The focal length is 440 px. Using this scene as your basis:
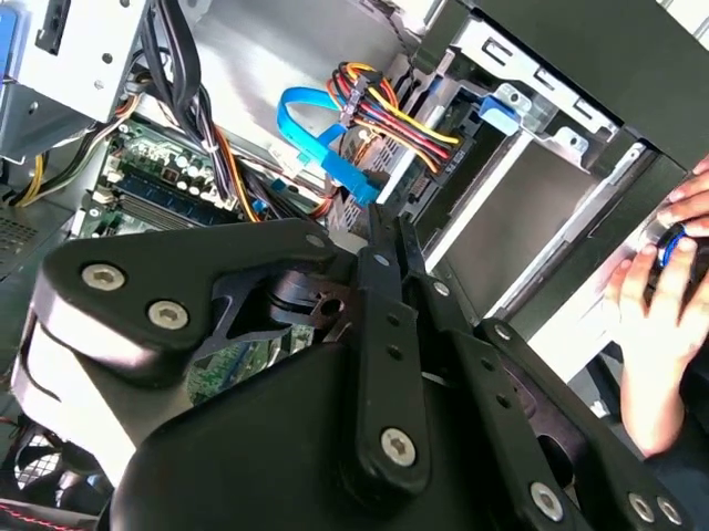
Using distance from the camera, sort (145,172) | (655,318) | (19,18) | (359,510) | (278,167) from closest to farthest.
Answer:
1. (359,510)
2. (19,18)
3. (278,167)
4. (145,172)
5. (655,318)

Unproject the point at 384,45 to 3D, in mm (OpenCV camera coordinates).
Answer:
(23, -153, 310)

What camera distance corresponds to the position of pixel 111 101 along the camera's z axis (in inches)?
6.35

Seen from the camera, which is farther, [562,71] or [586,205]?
[586,205]

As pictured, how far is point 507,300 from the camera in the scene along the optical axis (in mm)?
221

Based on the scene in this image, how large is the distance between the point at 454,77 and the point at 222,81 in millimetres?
186

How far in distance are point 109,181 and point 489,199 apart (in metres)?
0.267

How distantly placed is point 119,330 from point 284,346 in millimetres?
280

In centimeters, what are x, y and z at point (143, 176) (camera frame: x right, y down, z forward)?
(-15.3, -6.2, 31.8)

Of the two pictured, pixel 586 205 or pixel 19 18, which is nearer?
pixel 19 18

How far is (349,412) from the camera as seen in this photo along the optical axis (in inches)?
2.83

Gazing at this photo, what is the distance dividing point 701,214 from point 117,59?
0.448 metres

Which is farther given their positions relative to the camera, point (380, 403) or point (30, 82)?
point (30, 82)

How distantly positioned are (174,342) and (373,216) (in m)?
0.096

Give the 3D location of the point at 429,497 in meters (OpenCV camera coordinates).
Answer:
(0.012, 0.037, 0.068)

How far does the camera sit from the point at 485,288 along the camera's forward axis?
0.900 feet

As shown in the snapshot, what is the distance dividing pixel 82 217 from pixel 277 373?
1.098 ft

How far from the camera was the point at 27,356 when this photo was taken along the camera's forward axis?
0.248 feet

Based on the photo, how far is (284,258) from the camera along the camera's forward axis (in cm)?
10.2

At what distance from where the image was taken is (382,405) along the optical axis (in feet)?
0.235

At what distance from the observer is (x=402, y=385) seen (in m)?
0.078

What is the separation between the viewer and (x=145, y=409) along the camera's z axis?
0.220 ft

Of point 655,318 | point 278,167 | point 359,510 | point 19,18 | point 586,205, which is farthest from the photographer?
point 655,318
